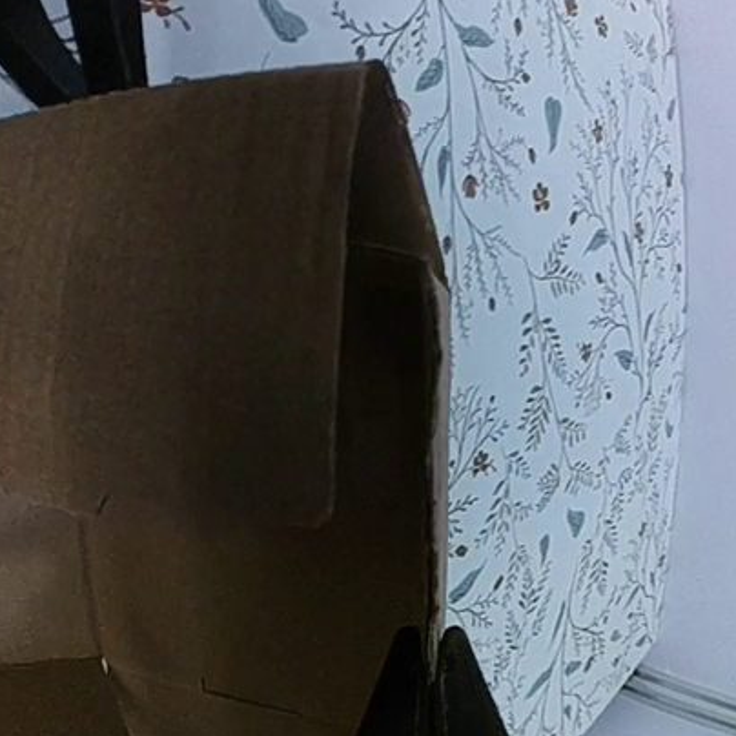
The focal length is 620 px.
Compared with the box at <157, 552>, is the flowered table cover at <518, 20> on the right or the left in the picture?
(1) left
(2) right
2
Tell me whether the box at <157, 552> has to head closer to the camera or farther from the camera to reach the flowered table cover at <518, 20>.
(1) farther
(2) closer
1
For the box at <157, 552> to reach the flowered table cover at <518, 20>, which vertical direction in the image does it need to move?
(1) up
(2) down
1
